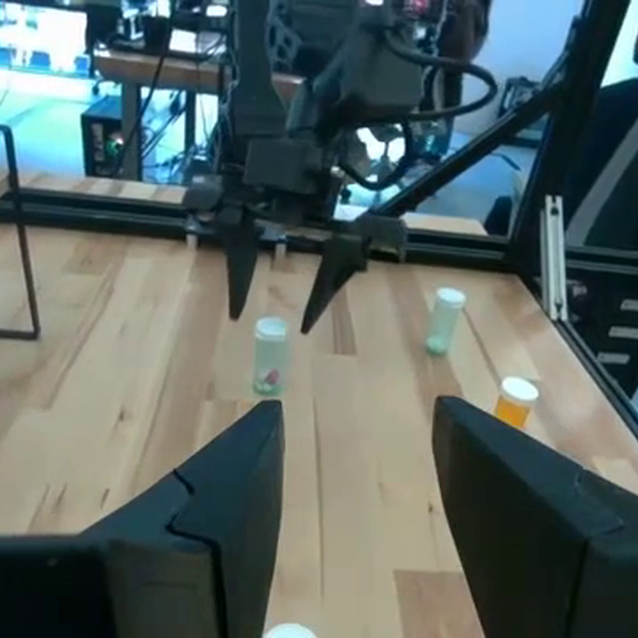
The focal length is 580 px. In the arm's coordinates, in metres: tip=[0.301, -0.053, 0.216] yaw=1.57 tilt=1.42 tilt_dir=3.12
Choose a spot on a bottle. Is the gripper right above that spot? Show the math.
Bottle: pixel (270, 355)
Where the gripper would land: below the image
Gap right in the image ≈ -0.013 m
Gap up in the image ≈ 0.296 m
Image right, in the arm's axes = (cos(yaw), sin(yaw)) = (cos(1.57), sin(1.57)) = (0.001, 1.000)
Image up, in the arm's axes = (-sin(yaw), cos(yaw)) = (-1.000, 0.001)
Move = gap right * image right + gap up * image up = -0.013 * (0.001, 1.000) + 0.296 * (-1.000, 0.001) = (-0.296, -0.013) m
Goal = tip + move = (0.301, -0.053) + (-0.296, -0.013) = (0.005, -0.066) m
Distance to move = sqrt((-0.296)^2 + (-0.013)^2) = 0.296 m
Lined up (within 0.02 m)? 0.296 >= 0.02, so no
